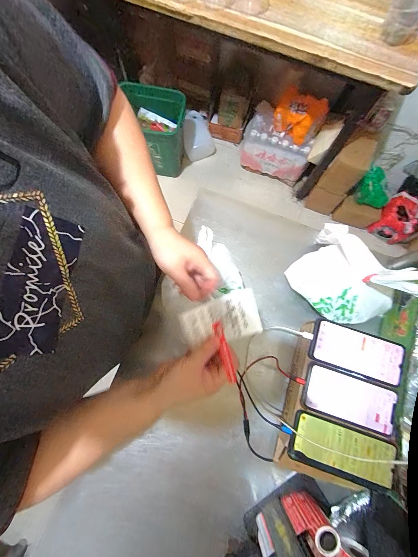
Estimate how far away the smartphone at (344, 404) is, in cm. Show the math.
Opposite edges: (304, 384), (393, 416)
Physical span across the view ≈ 16.3 cm
Apparent span = √((393 - 304)² + (416 - 384)²) = 95 px
Focal length ≈ 240 px
Depth = focal length × physical span / apparent span = 240 × 16.3 / 95 = 41.2 cm
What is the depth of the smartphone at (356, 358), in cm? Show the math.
Opposite edges: (312, 338), (402, 368)
Physical span across the view ≈ 17.0 cm
Apparent span = √((402 - 312)² + (368 - 338)²) = 95 px
Depth = focal length × physical span / apparent span = 240 × 17.0 / 95 = 42.9 cm
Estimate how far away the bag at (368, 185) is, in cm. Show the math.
Opposite edges: (374, 165), (374, 208)
Physical span across the view ≈ 22.5 cm
Apparent span = 208 - 165 = 43 px
Depth = focal length × physical span / apparent span = 240 × 22.5 / 43 = 125.6 cm
